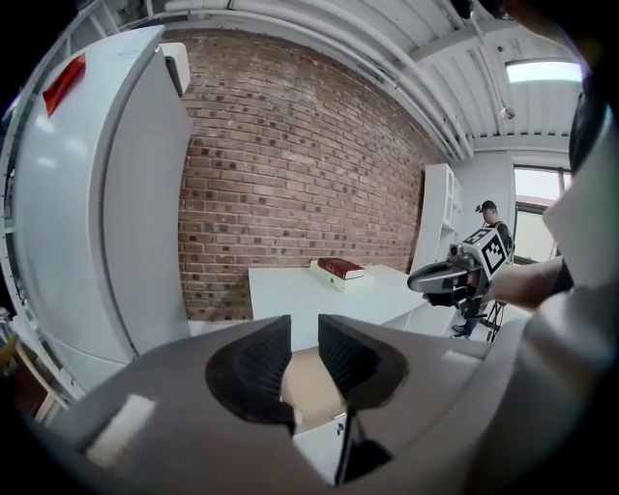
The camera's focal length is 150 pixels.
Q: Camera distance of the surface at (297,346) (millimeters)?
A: I'd estimate 349 mm.
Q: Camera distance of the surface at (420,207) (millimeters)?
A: I'd estimate 1501 mm.
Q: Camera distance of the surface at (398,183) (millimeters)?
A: I'd estimate 1255 mm.
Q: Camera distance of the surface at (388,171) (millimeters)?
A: I'd estimate 1162 mm.
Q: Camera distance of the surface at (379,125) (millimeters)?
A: I'd estimate 1026 mm.
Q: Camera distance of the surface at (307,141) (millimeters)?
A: I'd estimate 820 mm.
